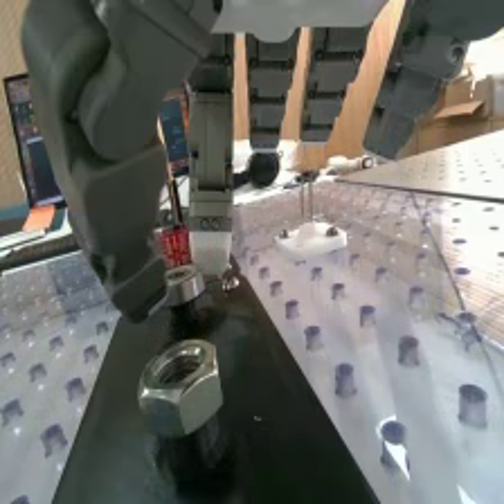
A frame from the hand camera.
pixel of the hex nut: column 181, row 388
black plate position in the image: column 259, row 451
